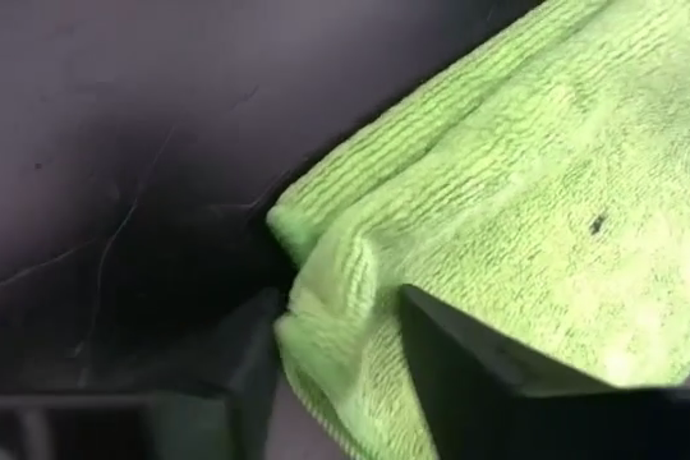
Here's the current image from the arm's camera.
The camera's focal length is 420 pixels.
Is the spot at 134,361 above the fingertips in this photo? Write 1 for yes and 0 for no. 0
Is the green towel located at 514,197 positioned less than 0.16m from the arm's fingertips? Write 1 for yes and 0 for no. 1
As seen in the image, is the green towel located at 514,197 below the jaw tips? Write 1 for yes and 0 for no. 0
